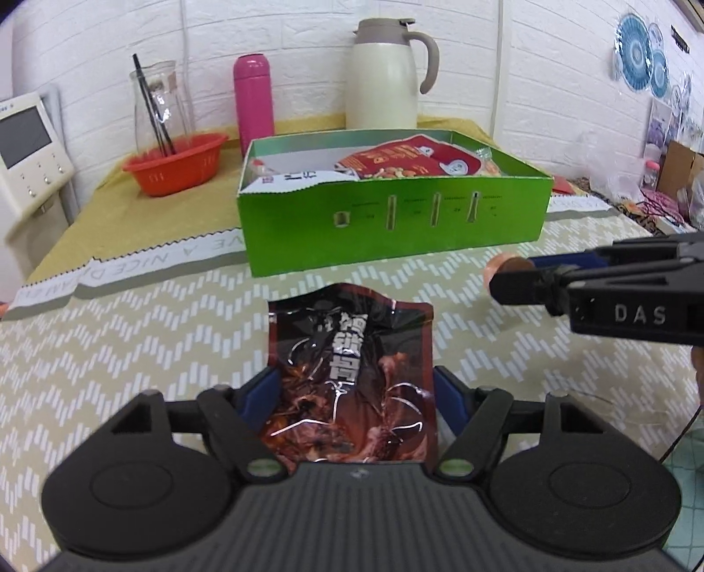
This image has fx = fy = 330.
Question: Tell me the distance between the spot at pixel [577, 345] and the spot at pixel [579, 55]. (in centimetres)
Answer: Roughly 95.8 cm.

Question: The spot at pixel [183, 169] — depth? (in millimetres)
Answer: Around 405 mm.

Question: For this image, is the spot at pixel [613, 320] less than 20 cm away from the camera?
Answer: Yes

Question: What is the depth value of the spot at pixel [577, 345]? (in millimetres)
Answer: Its depth is about 192 mm.

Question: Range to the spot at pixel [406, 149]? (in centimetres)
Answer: Close to 31.8 cm.

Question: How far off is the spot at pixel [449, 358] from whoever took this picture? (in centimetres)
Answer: Maybe 18.8 cm.

